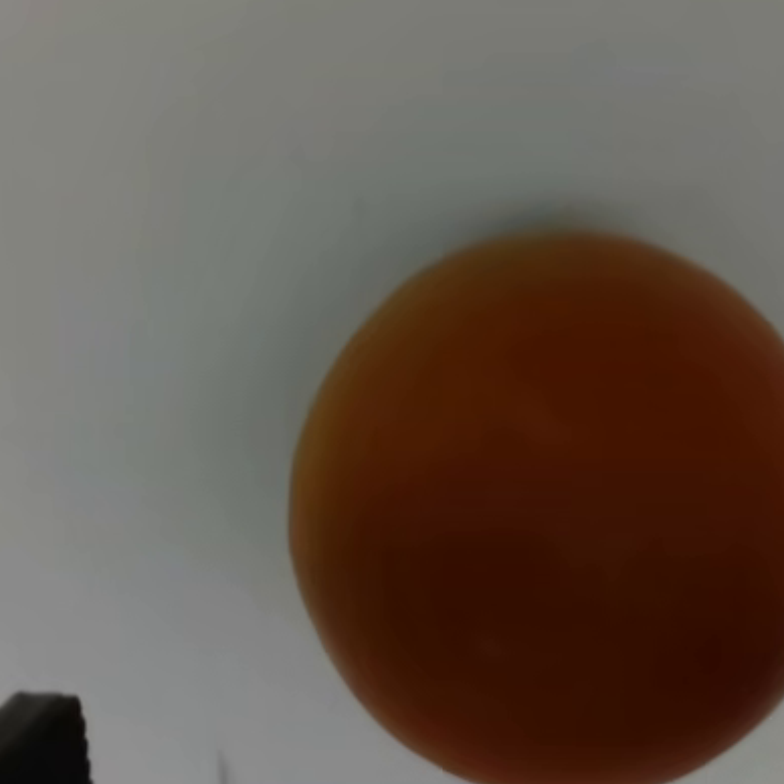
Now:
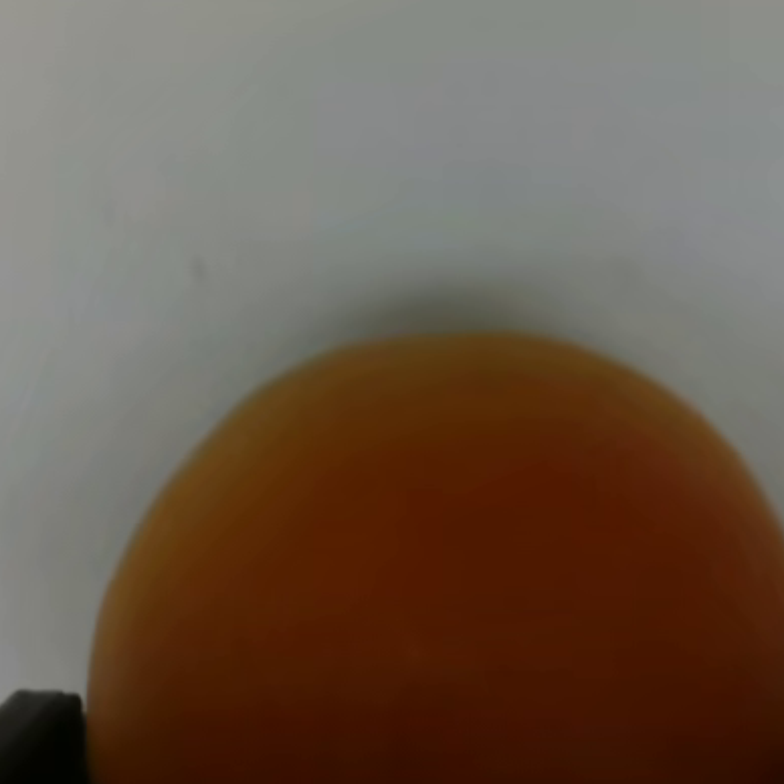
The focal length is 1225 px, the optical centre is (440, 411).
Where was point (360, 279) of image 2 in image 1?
[478, 231]
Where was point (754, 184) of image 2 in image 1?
[776, 159]
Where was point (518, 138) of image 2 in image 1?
[597, 124]
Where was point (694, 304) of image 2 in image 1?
[730, 249]
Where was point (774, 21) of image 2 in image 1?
out of view
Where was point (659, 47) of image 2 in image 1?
[704, 56]
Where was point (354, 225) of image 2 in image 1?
[474, 190]
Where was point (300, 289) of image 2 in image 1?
[432, 239]
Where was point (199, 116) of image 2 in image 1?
[361, 110]
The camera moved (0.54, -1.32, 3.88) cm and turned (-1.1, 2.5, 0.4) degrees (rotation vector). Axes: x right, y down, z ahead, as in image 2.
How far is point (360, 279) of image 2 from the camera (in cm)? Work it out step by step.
In image 1: (478, 231)
Lens distortion: small
With the camera's turn undone = (478, 231) rotated by (1.1, -2.5, -0.4) degrees = (423, 207)
Disparity in y = 207 - 279 = -72 px
Pixels from centre = 207 - 411 = -204 px
Depth = (focal length * move down - pixels from centre * move ahead) / disparity = (1225 * (-1.32) - (-204) * 3.88) / (-72) = (-1617 - (-791.52)) / (-72) = -825.48 / (-72) = 11.5 cm
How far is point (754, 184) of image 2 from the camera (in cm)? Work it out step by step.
In image 1: (776, 159)
Lens distortion: small
With the camera's turn undone = (776, 159) rotated by (1.1, -2.5, -0.4) degrees = (719, 135)
Disparity in y = 135 - 184 = -49 px
Pixels from centre = 135 - 411 = -276 px
Depth = (focal length * move down - pixels from centre * move ahead) / disparity = (1225 * (-1.32) - (-276) * 3.88) / (-49) = (-1617 - (-1070.88)) / (-49) = -546.12 / (-49) = 11.1 cm
